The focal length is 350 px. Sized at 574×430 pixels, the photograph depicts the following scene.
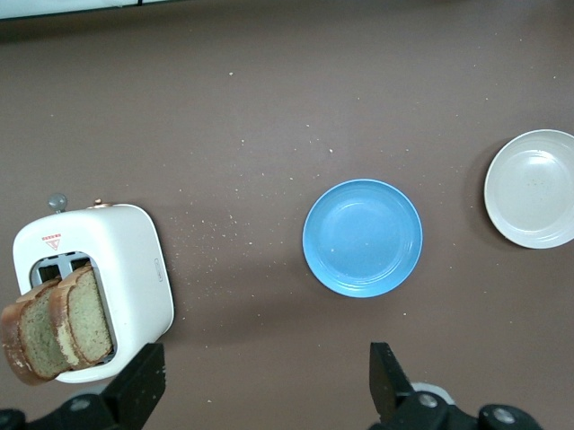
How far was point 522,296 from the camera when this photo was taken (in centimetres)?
60.3

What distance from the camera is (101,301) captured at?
44.2cm

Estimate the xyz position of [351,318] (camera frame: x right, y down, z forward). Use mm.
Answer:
(113, 181, 606)

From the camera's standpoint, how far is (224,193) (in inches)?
23.18

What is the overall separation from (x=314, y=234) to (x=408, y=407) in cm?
48.4

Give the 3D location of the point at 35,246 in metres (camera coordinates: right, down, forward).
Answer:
(-0.315, 0.039, 0.434)

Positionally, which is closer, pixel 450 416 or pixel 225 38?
pixel 450 416

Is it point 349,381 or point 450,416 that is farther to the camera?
point 349,381

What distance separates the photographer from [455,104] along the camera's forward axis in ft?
1.897

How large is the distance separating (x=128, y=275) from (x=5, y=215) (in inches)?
12.22

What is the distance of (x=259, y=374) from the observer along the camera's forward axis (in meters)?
0.612

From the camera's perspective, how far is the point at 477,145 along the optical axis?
0.584m

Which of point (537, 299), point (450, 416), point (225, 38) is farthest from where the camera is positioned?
point (537, 299)

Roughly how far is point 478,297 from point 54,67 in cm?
81.4

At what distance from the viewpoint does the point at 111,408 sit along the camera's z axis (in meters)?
0.110

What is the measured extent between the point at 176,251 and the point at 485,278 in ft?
1.767

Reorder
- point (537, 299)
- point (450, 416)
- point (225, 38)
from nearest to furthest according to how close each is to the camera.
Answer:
1. point (450, 416)
2. point (225, 38)
3. point (537, 299)

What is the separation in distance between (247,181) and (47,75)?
36.9 cm

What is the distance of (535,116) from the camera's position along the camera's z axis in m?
0.580

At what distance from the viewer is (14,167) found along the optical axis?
58.2cm

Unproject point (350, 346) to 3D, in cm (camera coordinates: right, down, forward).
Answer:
(11.2, 23.3, 60.9)

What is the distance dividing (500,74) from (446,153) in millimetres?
156

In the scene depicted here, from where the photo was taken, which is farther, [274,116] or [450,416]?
[274,116]
